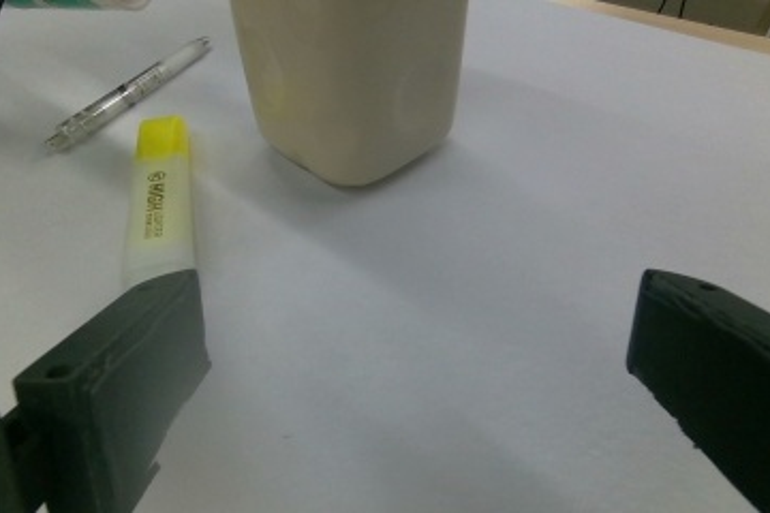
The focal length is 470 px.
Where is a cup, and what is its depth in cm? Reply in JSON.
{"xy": [349, 82], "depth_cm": 17.1}
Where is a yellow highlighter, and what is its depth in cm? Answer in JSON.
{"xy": [159, 210], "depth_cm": 18.4}
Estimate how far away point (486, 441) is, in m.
0.132
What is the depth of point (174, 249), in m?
0.170
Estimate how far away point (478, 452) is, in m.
0.131
